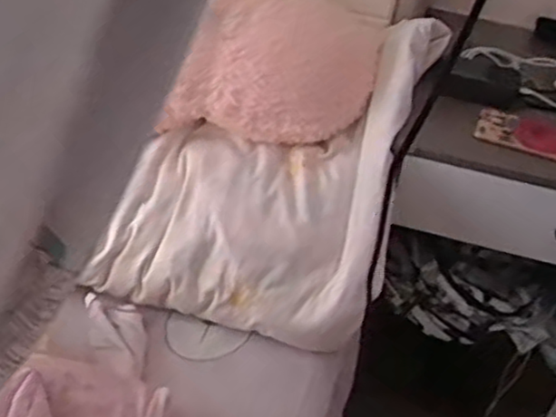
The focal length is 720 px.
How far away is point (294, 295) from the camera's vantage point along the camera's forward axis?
120.4 centimetres

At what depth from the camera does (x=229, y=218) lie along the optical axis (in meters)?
1.160

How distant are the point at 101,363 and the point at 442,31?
2.786ft

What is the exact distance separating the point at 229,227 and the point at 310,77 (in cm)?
28.6

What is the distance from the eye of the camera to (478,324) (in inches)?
56.43

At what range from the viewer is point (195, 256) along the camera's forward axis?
116.1cm

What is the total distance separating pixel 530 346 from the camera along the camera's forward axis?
1.540 metres

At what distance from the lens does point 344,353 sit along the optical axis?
1.218 meters

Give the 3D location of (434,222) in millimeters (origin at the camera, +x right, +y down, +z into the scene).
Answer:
(280, 25, 1285)

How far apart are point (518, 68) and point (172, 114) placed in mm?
656

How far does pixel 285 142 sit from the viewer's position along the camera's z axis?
124.3 cm

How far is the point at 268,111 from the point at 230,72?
90 mm

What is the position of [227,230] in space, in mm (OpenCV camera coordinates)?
(-83, 36, 1173)

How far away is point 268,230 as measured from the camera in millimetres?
1178

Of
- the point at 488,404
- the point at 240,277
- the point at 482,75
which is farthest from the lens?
the point at 488,404

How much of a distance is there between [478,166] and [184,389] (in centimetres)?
59.9

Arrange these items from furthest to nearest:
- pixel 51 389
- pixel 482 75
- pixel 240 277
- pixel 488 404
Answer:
1. pixel 488 404
2. pixel 482 75
3. pixel 240 277
4. pixel 51 389

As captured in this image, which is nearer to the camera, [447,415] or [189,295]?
[189,295]

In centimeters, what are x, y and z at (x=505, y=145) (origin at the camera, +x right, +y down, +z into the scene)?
(38.7, -10.7, 121.0)

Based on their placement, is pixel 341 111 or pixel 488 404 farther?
pixel 488 404

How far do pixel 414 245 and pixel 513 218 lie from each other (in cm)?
22.8

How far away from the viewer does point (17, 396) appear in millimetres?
951

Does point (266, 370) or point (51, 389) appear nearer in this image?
point (51, 389)
